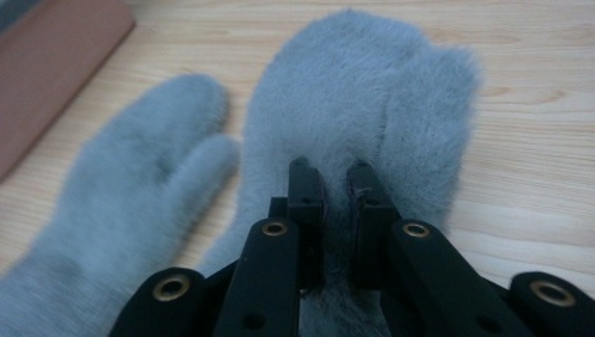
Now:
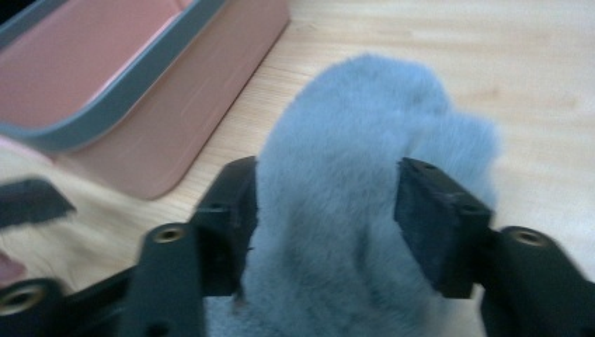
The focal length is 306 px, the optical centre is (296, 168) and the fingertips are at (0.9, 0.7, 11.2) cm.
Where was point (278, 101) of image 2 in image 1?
[118, 98]
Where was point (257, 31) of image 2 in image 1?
[89, 36]
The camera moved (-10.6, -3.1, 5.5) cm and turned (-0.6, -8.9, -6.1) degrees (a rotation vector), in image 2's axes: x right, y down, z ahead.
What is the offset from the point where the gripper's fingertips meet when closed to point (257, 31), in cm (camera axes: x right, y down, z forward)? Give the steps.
In image 1: (89, 36)
Lens distortion: small
Corrected for the turn = (89, 36) rotated by (0.6, 8.9, 6.1) degrees = (165, 26)
Disparity in x = 165 - 257 = -92 px
Pixels from centre = 165 - 296 = -131 px
Depth = (focal length * move right - pixels from centre * move ahead) / disparity = (306 * (-10.6) - (-131) * 5.5) / (-92) = (-3243.6 - (-720.5)) / (-92) = -2523.1 / (-92) = 27.4 cm
Right of the camera = (x - centre x) * depth / focal length = (257 - 296) * 27.4 / 306 = -3.5 cm
Down from the camera = (y - centre y) * depth / focal length = (31 - 168) * 27.4 / 306 = -12.3 cm
Offset = (right, down, depth) - fingertips = (-3.5, -12.3, 27.4) - (0.9, 0.7, 11.2) = (-4.4, -13.0, 16.2) cm
Between the fingers? no
